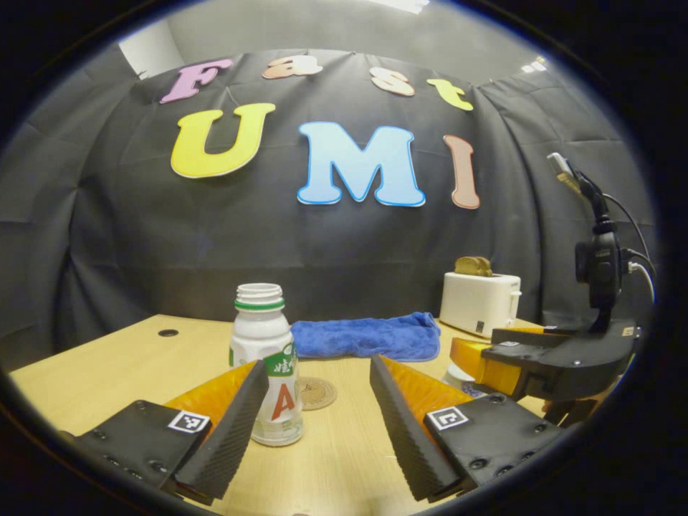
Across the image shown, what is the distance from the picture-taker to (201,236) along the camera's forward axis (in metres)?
0.435

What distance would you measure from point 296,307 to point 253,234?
0.676ft

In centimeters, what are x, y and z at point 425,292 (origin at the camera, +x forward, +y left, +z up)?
(56.2, -21.5, -10.1)

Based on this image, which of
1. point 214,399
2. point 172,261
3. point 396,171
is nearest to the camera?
point 214,399

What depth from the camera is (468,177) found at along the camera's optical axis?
1.940 feet

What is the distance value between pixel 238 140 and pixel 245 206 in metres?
0.212

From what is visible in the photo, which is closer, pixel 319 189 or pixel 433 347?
pixel 433 347

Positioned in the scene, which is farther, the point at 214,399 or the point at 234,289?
the point at 234,289

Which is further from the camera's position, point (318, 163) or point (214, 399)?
point (318, 163)

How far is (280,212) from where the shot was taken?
0.473 metres

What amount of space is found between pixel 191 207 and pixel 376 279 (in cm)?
47.7

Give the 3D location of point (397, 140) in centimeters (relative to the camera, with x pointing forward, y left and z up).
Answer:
(54.0, -15.9, 36.3)

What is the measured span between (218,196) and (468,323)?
26.33 inches

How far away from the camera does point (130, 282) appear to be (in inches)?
15.27

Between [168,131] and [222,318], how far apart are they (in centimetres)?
63.6

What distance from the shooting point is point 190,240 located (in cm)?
42.8

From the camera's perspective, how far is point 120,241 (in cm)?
37.5

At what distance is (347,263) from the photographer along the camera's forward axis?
50.8 centimetres

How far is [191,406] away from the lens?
0.063 m

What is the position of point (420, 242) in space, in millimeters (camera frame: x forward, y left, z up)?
(548, -193, 44)

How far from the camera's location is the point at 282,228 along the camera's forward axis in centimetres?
47.5

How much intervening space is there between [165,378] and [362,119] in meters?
0.778

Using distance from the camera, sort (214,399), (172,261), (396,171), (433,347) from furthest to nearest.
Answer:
(396,171), (172,261), (433,347), (214,399)
